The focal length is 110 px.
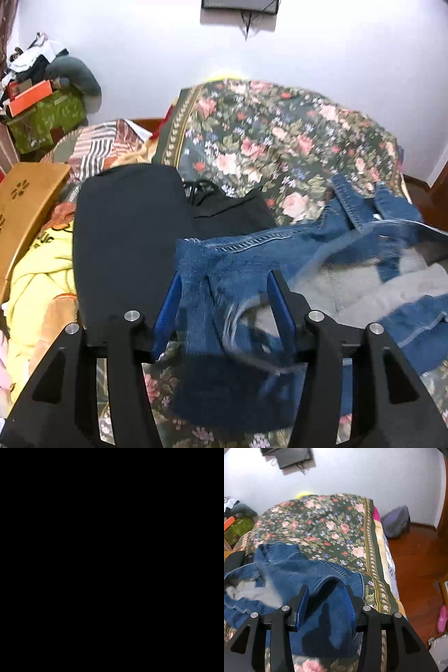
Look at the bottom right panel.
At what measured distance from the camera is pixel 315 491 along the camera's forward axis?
3.579 feet

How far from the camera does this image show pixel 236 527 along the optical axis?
0.968m

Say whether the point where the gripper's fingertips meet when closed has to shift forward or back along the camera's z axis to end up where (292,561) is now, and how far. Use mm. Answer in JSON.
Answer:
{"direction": "forward", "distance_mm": 106}

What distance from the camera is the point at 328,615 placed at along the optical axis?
13.9 centimetres

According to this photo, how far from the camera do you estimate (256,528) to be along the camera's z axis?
485 mm

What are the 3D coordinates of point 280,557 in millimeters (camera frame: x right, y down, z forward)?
(-145, -7, 253)

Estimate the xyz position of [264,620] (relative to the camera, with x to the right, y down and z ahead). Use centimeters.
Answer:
(-5.2, 4.6, 5.6)

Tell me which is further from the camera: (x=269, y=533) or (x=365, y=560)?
(x=269, y=533)

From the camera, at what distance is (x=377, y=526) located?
0.513 meters

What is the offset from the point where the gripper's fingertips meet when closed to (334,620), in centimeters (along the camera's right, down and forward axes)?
(1.2, 4.6, 0.6)

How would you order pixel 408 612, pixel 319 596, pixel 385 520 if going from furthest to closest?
pixel 385 520
pixel 408 612
pixel 319 596

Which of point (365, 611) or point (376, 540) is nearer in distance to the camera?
point (365, 611)

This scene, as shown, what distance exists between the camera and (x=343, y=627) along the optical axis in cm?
12.7

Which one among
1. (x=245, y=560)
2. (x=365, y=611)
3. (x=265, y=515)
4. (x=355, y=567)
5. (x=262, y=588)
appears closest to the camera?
(x=365, y=611)

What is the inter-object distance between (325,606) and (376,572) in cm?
24.1

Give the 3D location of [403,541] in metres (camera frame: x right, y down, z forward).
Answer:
(0.840, -0.225, 1.097)

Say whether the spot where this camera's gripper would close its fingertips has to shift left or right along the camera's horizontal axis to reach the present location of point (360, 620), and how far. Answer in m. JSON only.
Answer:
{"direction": "right", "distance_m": 0.031}

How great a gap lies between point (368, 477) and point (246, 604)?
1.417 m

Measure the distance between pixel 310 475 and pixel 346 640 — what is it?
1385 millimetres

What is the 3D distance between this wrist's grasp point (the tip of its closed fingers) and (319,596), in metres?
0.036

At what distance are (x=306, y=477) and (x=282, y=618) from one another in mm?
1368

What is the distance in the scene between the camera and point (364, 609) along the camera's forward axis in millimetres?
74

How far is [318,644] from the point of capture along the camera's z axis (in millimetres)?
107

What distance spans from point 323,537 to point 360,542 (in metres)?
0.168

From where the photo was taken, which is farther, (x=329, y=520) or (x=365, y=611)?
(x=329, y=520)

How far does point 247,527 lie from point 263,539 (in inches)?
50.54

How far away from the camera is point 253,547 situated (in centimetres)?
44.9
